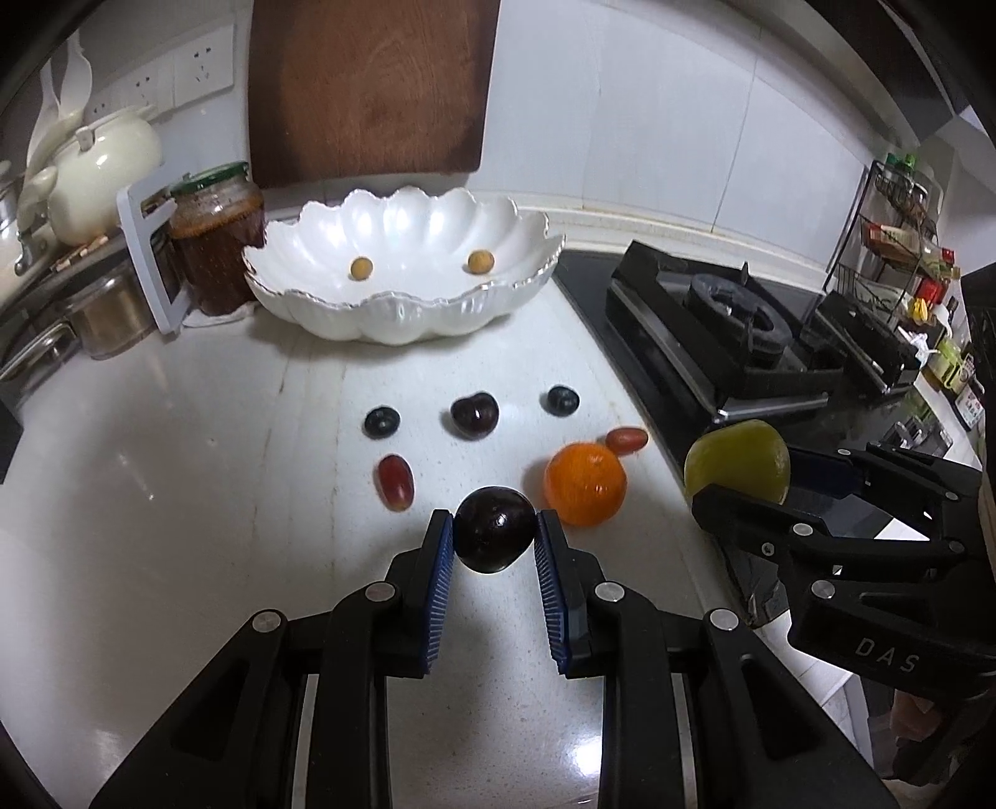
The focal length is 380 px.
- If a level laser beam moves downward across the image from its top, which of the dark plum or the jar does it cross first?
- The jar.
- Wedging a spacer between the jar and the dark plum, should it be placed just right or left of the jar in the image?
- Right.
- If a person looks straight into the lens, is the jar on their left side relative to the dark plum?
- No.
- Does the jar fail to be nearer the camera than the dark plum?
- Yes.
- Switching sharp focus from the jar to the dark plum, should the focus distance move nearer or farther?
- Nearer.
